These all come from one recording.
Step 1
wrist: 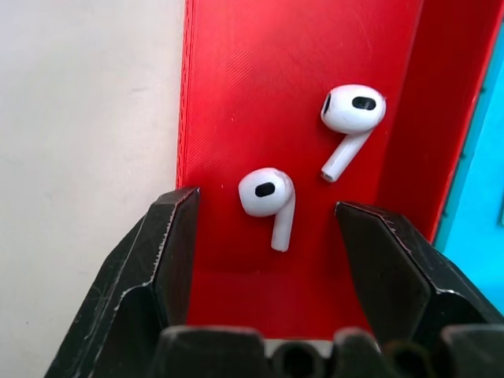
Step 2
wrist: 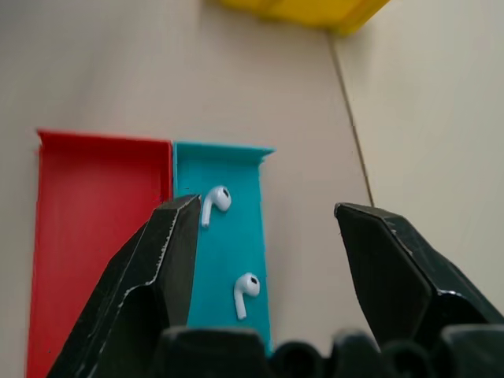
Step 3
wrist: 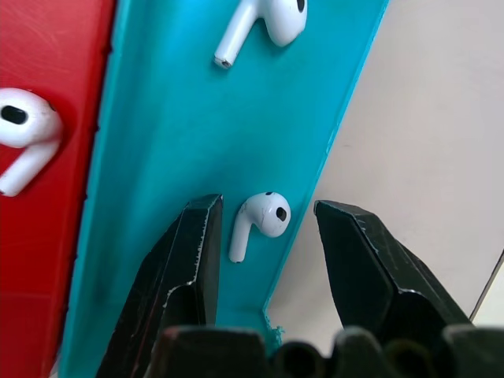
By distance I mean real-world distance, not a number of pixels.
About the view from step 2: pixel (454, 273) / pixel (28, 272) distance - 8.0 inches
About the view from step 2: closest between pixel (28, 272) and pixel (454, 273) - pixel (454, 273)
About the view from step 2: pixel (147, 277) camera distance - 2.4 inches
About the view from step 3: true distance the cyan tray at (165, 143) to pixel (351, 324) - 2.8 inches
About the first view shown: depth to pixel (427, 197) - 3.3 inches
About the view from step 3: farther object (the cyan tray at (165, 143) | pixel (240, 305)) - pixel (240, 305)
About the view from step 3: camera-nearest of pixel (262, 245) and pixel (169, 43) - pixel (169, 43)
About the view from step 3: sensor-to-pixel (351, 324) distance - 3.0 inches
